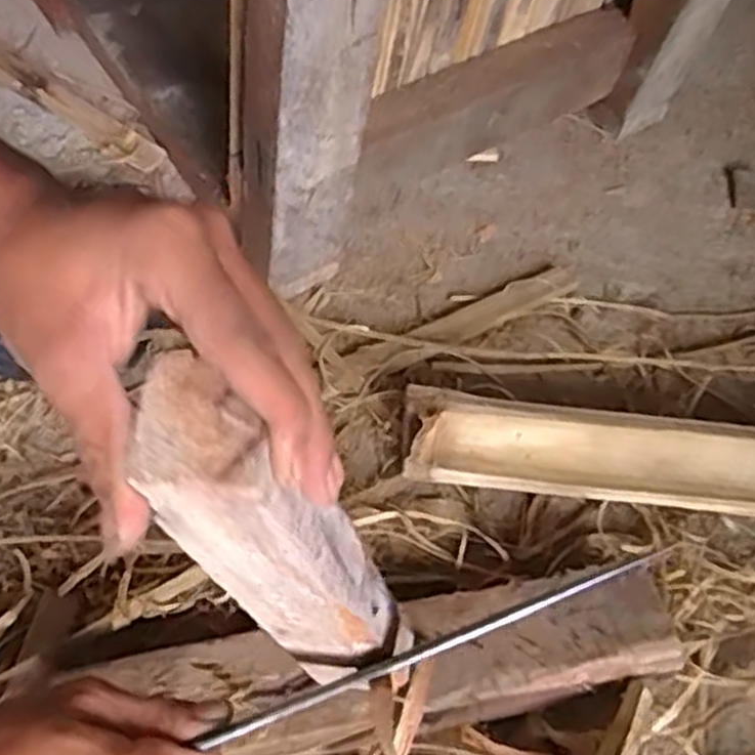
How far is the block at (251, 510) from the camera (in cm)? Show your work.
Opposite edges: (143, 378), (394, 649)
Real size ≈ 14.2 cm
Size in pixels = √((394 - 143)² + (649 - 378)²) = 369 px
Focal length ≈ 820 px
Distance = focal length × real size / size in pixels = 820 × 14.2 / 369 = 31.6 cm
